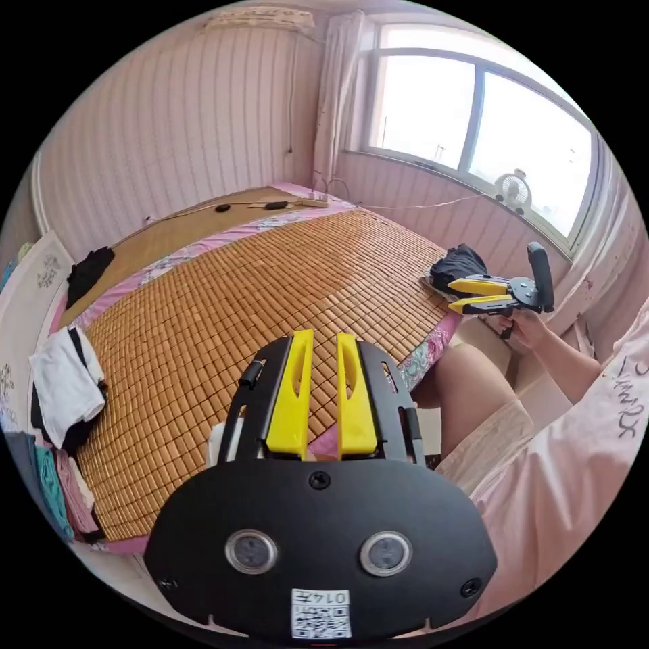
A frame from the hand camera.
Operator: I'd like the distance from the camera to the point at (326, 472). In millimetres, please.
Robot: The camera is 47 millimetres from the point at (326, 472).
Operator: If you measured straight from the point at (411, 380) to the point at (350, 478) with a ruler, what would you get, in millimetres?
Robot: About 284 millimetres.
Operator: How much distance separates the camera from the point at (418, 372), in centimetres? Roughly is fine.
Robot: Its depth is about 30 centimetres.
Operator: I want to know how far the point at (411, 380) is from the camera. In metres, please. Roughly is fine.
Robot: 0.29 metres or so.
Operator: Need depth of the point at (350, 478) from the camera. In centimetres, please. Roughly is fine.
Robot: About 5 centimetres.
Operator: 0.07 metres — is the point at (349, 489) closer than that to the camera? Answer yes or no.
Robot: Yes.
